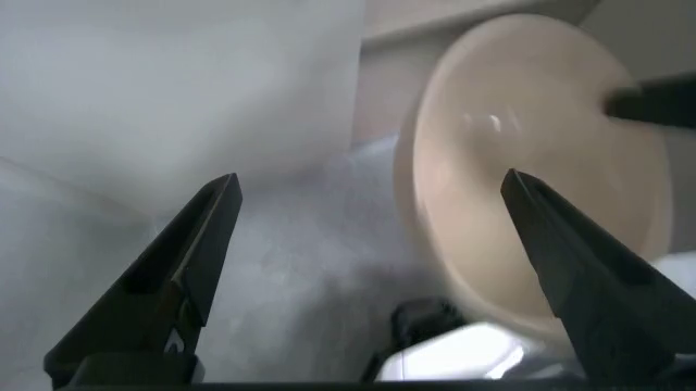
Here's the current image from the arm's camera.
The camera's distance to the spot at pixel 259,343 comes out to sixty-nine centimetres.
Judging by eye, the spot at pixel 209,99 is thirty-seven centimetres from the camera.
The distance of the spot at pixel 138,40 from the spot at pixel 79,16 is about four centimetres.
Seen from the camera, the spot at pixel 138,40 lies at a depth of twenty-seven centimetres.
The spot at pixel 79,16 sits twenty-three centimetres from the camera.
